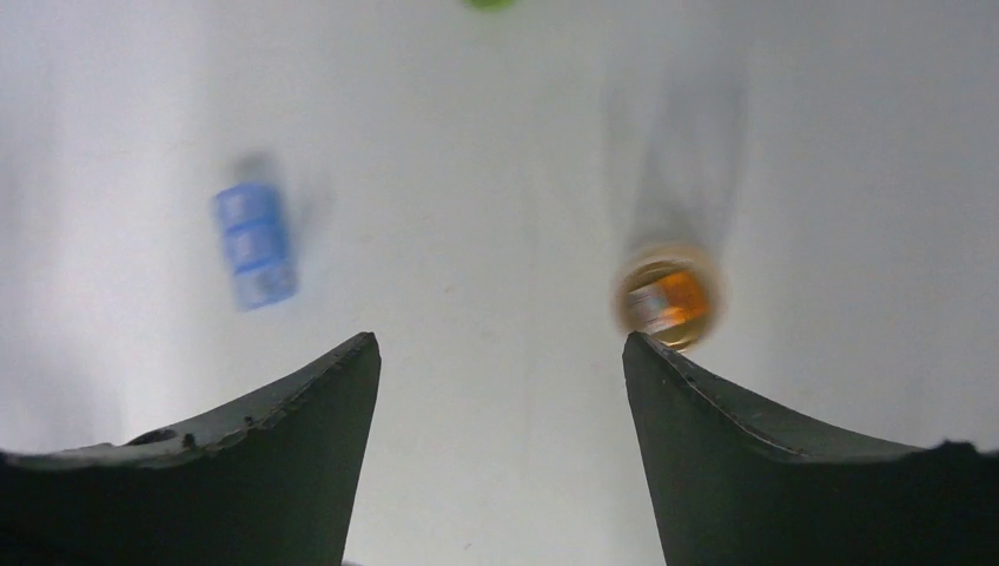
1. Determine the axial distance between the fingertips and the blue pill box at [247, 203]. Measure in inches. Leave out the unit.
7.3
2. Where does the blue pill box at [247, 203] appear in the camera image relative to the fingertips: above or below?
above
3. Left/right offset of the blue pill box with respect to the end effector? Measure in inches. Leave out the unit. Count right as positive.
-7.0
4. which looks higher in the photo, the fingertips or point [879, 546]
the fingertips
